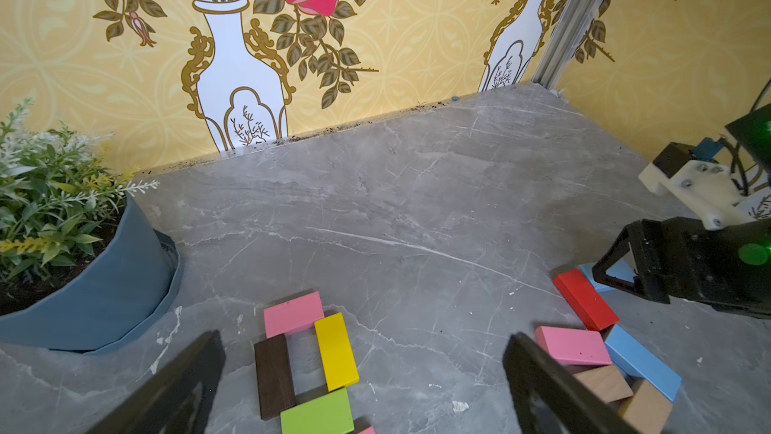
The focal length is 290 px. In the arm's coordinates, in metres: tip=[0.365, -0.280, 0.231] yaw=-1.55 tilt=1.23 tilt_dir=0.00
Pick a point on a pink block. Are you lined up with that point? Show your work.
Pink block: pixel (292, 313)
Going straight down, the gripper lands at: (347, 428)
Error right in the picture ≈ -0.060 m
Error up in the picture ≈ 0.088 m
Picture right, in the arm's axes = (cos(yaw), sin(yaw)) = (cos(-1.55), sin(-1.55)) = (0.021, -1.000)
Picture up, in the arm's axes = (-sin(yaw), cos(yaw)) = (1.000, 0.021)
Move = error right * picture right + error up * picture up = -0.060 * (0.021, -1.000) + 0.088 * (1.000, 0.021) = (0.087, 0.062) m
Target = tip + move = (0.365, -0.280) + (0.087, 0.062) = (0.452, -0.218) m
Length of the move = sqrt(0.087^2 + 0.062^2) = 0.107 m
Lined up (within 0.02 m)? 0.107 >= 0.02, so no
